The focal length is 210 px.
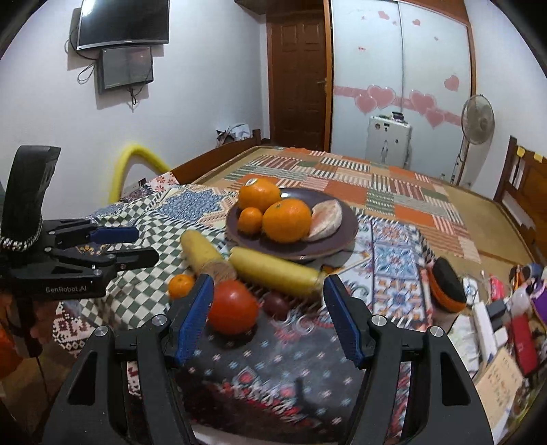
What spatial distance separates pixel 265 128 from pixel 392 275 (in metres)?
2.987

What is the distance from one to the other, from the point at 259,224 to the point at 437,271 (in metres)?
0.401

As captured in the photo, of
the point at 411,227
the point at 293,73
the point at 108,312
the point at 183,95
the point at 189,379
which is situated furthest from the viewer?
the point at 293,73

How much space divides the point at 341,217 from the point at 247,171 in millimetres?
837

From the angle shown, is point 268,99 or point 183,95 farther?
point 268,99

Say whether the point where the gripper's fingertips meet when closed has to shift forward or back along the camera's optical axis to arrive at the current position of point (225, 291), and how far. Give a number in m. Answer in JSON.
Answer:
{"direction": "forward", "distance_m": 0.042}

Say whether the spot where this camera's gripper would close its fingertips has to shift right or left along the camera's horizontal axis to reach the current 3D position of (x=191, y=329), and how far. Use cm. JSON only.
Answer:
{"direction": "left", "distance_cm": 3.3}

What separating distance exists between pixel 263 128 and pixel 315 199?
2804mm

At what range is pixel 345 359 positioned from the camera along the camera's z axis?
0.510ft

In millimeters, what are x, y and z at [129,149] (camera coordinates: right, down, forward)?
(-891, -504, 1095)

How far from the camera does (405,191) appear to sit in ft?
2.805

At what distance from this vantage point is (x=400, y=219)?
0.666m

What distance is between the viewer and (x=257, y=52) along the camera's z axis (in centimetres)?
209.6

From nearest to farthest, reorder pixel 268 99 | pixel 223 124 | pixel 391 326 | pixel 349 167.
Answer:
1. pixel 391 326
2. pixel 349 167
3. pixel 223 124
4. pixel 268 99

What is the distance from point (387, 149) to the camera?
57.45 inches

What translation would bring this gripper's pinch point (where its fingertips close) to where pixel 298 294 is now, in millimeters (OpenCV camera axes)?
(29, 27, 63)

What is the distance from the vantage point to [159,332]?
0.066m

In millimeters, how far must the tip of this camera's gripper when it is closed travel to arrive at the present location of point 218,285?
70

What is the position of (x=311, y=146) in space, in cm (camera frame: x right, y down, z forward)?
(59.4, -109.6, 267.4)

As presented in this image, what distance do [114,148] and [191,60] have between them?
100.8cm

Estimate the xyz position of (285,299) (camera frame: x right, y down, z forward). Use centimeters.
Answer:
(1.8, 7.1, 20.1)

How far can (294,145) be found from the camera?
2.783 metres

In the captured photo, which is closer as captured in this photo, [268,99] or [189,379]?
[189,379]

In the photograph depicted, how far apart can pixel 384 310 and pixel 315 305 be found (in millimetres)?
80

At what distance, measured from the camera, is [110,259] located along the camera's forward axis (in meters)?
0.129

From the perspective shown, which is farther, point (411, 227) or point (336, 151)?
point (336, 151)

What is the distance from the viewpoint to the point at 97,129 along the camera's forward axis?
84.7 cm
